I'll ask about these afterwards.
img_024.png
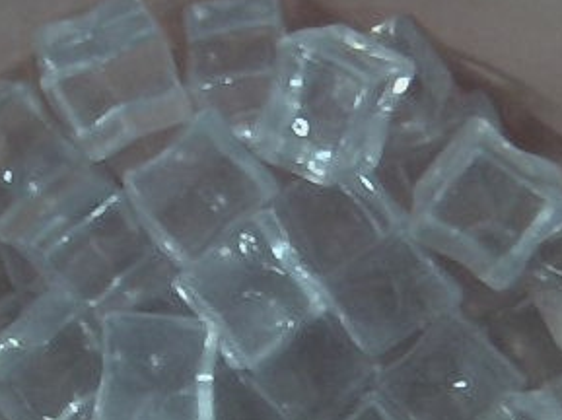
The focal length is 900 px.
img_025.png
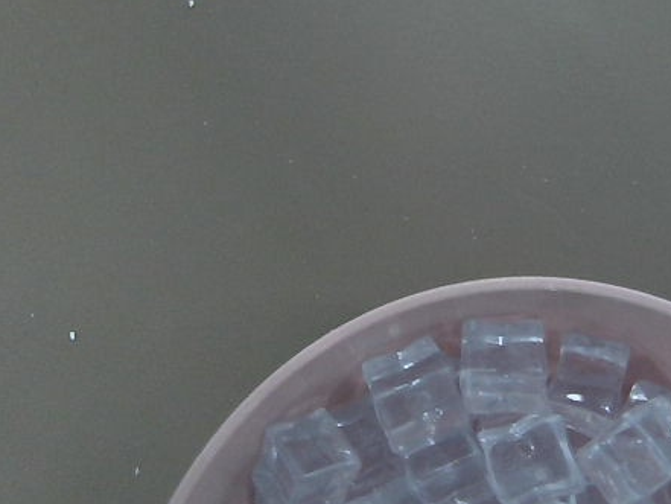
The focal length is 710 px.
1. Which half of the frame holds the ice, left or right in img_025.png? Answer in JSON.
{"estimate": "right"}
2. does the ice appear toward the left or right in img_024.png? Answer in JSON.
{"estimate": "left"}
